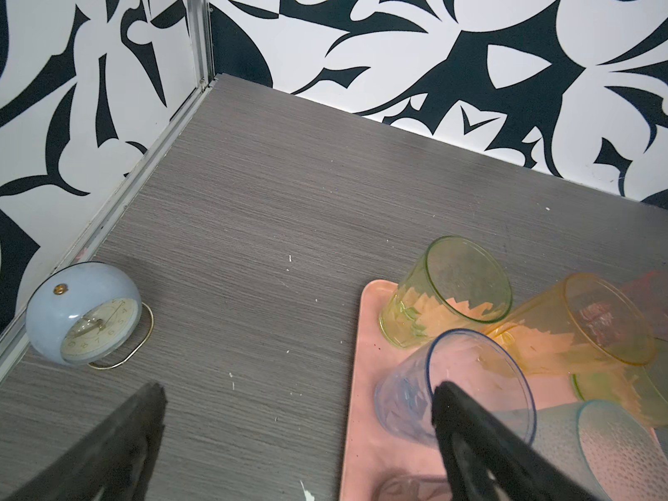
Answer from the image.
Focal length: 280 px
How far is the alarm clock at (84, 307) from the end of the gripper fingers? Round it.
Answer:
It measures 24 centimeters.
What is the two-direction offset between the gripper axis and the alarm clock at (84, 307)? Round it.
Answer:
Move 18 centimeters to the left and 7 centimeters down.
